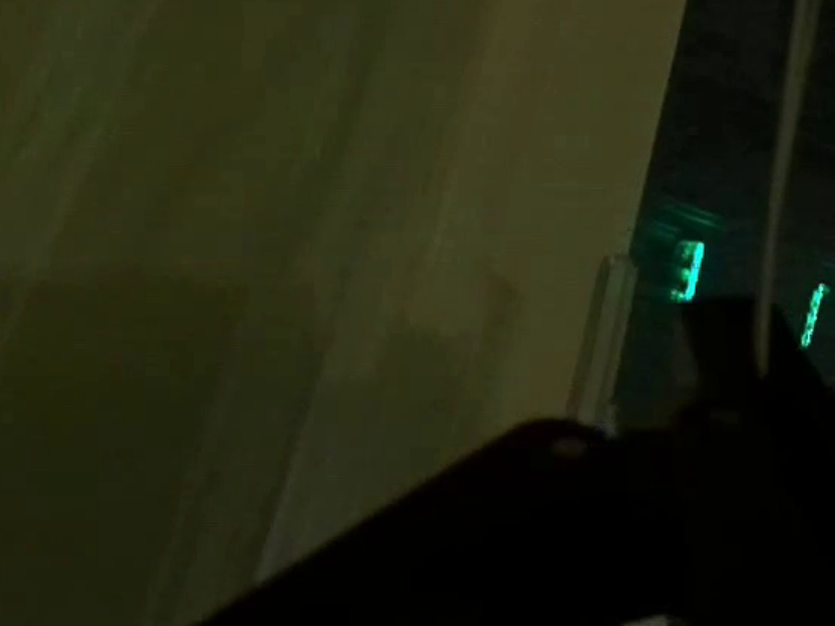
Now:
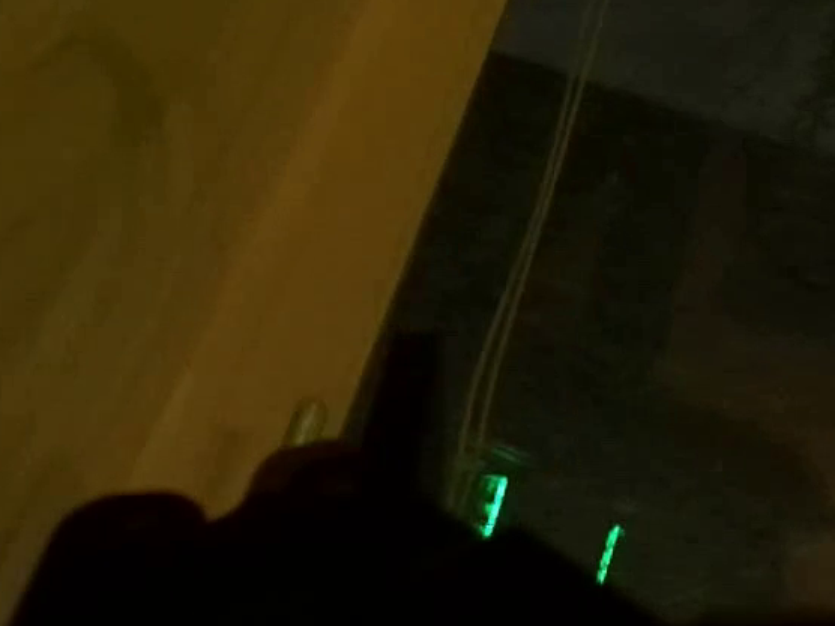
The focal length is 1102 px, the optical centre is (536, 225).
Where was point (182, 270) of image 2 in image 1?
[427, 107]
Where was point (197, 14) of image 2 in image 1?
out of view
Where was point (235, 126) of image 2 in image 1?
out of view
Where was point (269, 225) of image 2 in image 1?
[520, 37]
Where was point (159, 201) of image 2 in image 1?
[387, 21]
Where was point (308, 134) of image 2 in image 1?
out of view
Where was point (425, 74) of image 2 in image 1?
out of view
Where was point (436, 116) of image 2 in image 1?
out of view
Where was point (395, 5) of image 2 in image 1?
out of view
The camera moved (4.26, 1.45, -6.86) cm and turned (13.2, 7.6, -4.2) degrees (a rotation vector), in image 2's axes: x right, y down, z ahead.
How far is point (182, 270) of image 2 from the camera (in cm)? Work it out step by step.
Same point in image 1: (427, 107)
Lens distortion: small
Corrected for the turn = (427, 107) rotated by (-13.2, -7.6, 4.2) degrees = (276, 349)
Parallax in x = 276 - 182 = 94 px
Pixels from centre = 276 - 536 = -260 px
Depth = (focal length * move right - pixels from centre * move ahead) / parallax = (1102 * 4.26 - (-260) * (-6.86)) / 94 = (4694.52 - 1783.6) / 94 = 2910.92 / 94 = 31.0 cm
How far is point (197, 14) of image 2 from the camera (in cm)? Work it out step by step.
Same point in image 1: out of view, so can't triangulate
Depth ≈ 35.3 cm
